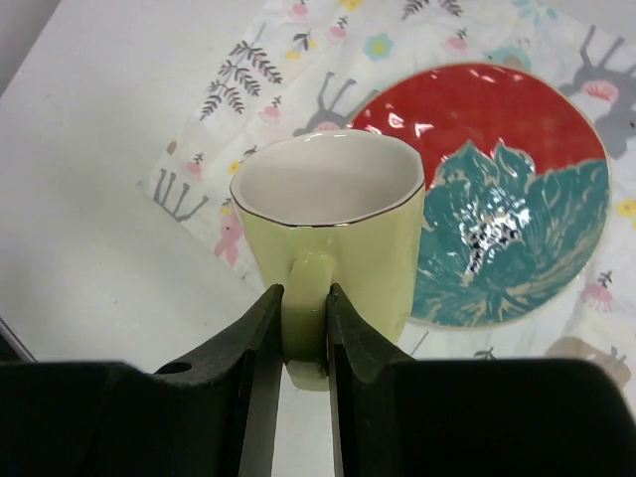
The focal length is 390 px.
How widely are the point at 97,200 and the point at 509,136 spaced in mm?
423

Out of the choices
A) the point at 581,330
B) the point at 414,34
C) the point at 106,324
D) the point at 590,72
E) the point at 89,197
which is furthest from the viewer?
the point at 89,197

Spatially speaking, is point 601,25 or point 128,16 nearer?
point 601,25

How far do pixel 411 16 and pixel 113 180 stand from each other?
35.3 centimetres

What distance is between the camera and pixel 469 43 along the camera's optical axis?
339 millimetres

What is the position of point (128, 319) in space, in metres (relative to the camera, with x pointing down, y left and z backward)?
(0.081, 0.200, -0.408)

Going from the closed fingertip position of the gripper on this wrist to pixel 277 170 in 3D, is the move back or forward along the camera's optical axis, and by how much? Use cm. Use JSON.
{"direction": "forward", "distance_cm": 4.4}

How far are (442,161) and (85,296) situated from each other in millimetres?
394

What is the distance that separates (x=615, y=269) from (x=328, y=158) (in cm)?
23.8

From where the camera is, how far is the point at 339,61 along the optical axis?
1.219ft

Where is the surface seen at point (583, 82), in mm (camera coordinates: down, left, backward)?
(-127, -211, -309)

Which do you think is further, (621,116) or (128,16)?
(128,16)

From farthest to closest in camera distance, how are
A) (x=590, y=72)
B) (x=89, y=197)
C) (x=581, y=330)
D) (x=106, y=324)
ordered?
(x=89, y=197), (x=106, y=324), (x=590, y=72), (x=581, y=330)

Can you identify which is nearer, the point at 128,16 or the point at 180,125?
the point at 180,125

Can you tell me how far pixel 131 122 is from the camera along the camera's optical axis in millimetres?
440

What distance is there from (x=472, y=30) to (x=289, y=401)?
38.5 cm

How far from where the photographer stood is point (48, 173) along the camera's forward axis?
0.466m

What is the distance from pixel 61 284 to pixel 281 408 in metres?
0.477

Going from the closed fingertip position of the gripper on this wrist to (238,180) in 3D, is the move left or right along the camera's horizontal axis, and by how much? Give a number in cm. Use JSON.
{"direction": "left", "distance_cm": 3.1}

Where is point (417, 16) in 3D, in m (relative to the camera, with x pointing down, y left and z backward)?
(-0.206, -0.090, -0.355)

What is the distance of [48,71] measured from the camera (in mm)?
491

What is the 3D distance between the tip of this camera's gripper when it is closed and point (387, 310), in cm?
4.6

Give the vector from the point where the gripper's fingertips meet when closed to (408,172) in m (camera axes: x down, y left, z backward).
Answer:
(-0.049, -0.044, -0.022)

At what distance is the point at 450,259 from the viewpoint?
31.4cm

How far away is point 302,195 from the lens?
198 mm

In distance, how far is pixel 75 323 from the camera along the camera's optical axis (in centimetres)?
42.8

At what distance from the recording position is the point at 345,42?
37.2 centimetres
